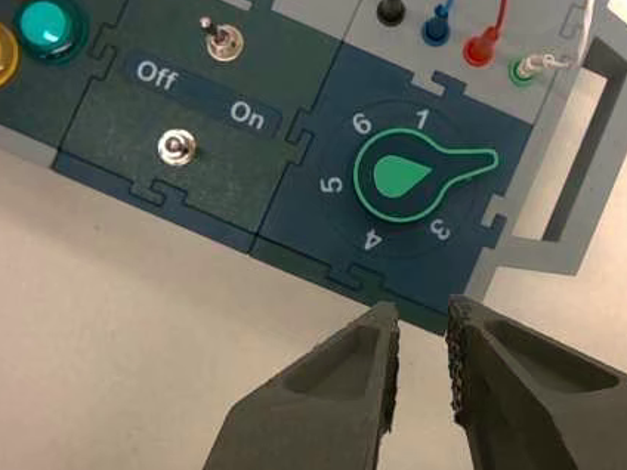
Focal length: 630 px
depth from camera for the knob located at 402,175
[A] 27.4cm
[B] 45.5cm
[A]

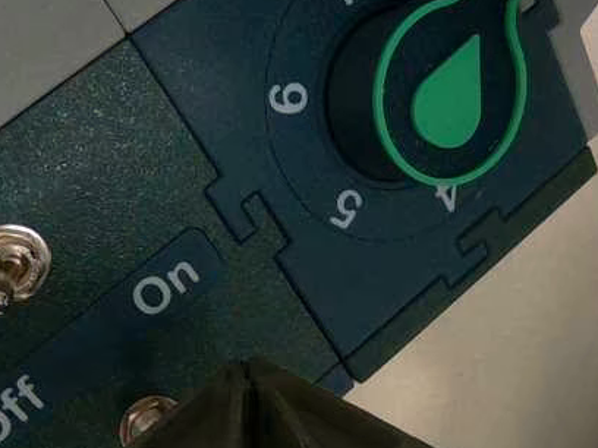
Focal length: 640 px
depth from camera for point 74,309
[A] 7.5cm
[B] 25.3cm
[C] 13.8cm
[C]

